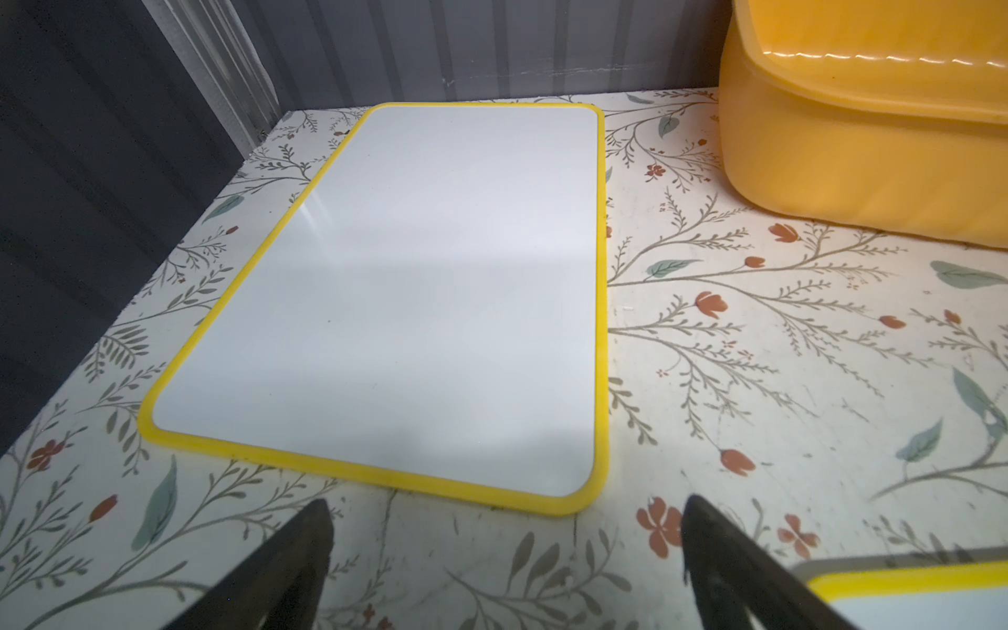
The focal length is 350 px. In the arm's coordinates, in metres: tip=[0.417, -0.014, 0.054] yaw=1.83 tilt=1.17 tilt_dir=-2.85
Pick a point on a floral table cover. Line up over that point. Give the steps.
Floral table cover: at (810, 355)
Spot straight below the gripper: (512, 543)
Offset right in the picture ~ 0.137 m
Offset up in the picture ~ 0.067 m
Picture right, in the arm's axes = (cos(yaw), sin(yaw)) = (cos(1.83), sin(1.83)) = (-0.256, 0.967)
Picture up, in the arm's axes = (-sin(yaw), cos(yaw)) = (-0.967, -0.256)
Move = offset right * picture right + offset up * picture up = 0.137 * (-0.256, 0.967) + 0.067 * (-0.967, -0.256) = (-0.100, 0.115) m
Goal = tip + move = (0.417, -0.014) + (-0.100, 0.115) = (0.317, 0.101) m
Distance to move = sqrt((-0.100)**2 + 0.115**2) = 0.152 m
Lined up already (within 0.02 m)? 0.152 >= 0.02, so no
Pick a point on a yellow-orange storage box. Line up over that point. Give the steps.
Yellow-orange storage box: at (862, 112)
Spot straight below the gripper: (512, 543)
Offset right in the picture ~ 0.159 m
Offset up in the picture ~ 0.139 m
Picture right, in the arm's axes = (cos(yaw), sin(yaw)) = (cos(1.83), sin(1.83)) = (-0.256, 0.967)
Picture up, in the arm's axes = (-sin(yaw), cos(yaw)) = (-0.967, -0.256)
Move = offset right * picture right + offset up * picture up = 0.159 * (-0.256, 0.967) + 0.139 * (-0.967, -0.256) = (-0.175, 0.118) m
Goal = tip + move = (0.417, -0.014) + (-0.175, 0.118) = (0.242, 0.104) m
Distance to move = sqrt((-0.175)**2 + 0.118**2) = 0.211 m
Lined up already (within 0.02 m)? 0.211 >= 0.02, so no
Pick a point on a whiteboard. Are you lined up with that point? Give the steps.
Whiteboard: at (397, 346)
Spot straight below the gripper: (512, 543)
Offset right in the picture ~ -0.056 m
Offset up in the picture ~ 0.079 m
Picture right, in the arm's axes = (cos(yaw), sin(yaw)) = (cos(1.83), sin(1.83)) = (-0.256, 0.967)
Picture up, in the arm's axes = (-sin(yaw), cos(yaw)) = (-0.967, -0.256)
Move = offset right * picture right + offset up * picture up = -0.056 * (-0.256, 0.967) + 0.079 * (-0.967, -0.256) = (-0.062, -0.074) m
Goal = tip + move = (0.417, -0.014) + (-0.062, -0.074) = (0.355, -0.088) m
Distance to move = sqrt((-0.062)**2 + (-0.074)**2) = 0.097 m
Lined up (within 0.02 m)? 0.097 >= 0.02, so no
